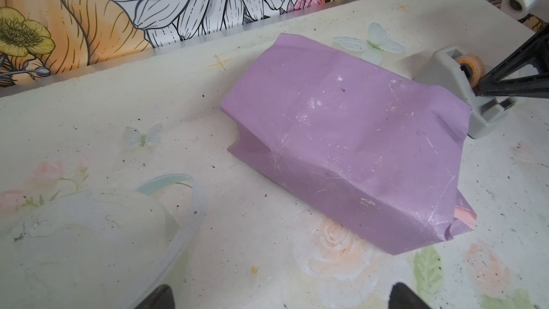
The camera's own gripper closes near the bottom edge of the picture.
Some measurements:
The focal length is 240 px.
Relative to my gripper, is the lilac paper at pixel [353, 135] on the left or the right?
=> Right.
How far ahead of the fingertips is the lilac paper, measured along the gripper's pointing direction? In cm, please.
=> 13.2 centimetres.
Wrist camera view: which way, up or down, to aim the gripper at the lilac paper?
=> Up.
